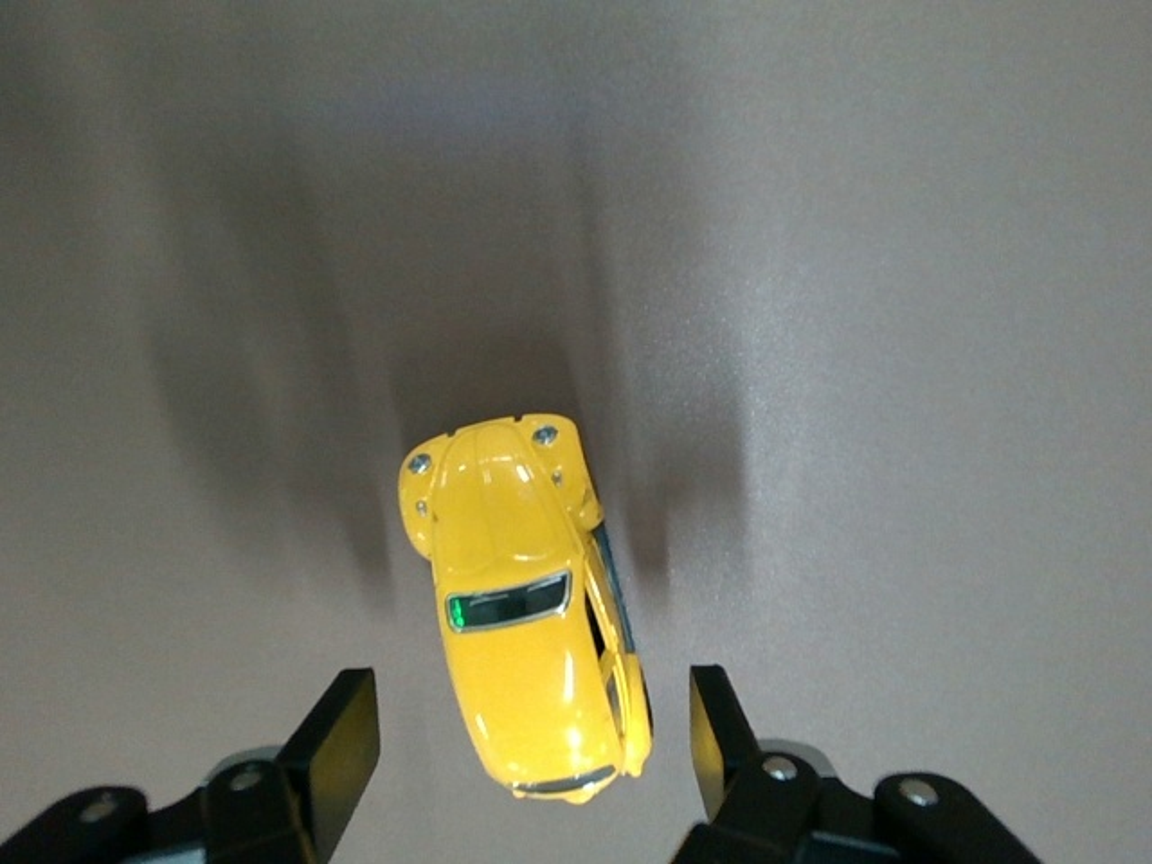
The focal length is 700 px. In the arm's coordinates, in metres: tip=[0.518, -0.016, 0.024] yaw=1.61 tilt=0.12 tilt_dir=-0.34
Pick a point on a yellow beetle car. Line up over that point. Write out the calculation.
Yellow beetle car: pixel (528, 603)
Where the gripper would land: (534, 688)
Error right in the image ≈ 0.001 m
Error up in the image ≈ 0.028 m
Image right, in the arm's axes = (cos(yaw), sin(yaw)) = (cos(1.61), sin(1.61)) = (-0.039, 0.999)
Image up, in the arm's axes = (-sin(yaw), cos(yaw)) = (-0.999, -0.039)
Move = error right × image right + error up × image up = 0.001 × (-0.039, 0.999) + 0.028 × (-0.999, -0.039) = (-0.028, 0.000) m
Target = tip + move = (0.518, -0.016) + (-0.028, 0.000) = (0.490, -0.016) m
Distance to move = √((-0.028)² + 0.000²) = 0.028 m
Lined up already (within 0.02 m)? 0.028 ≥ 0.02, so no
